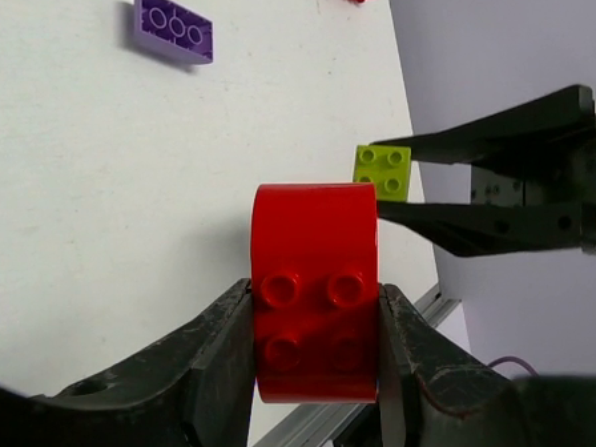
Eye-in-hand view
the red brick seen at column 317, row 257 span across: 1.2 in
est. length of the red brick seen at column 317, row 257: 2.3 in
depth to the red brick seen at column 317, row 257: 5.2 in
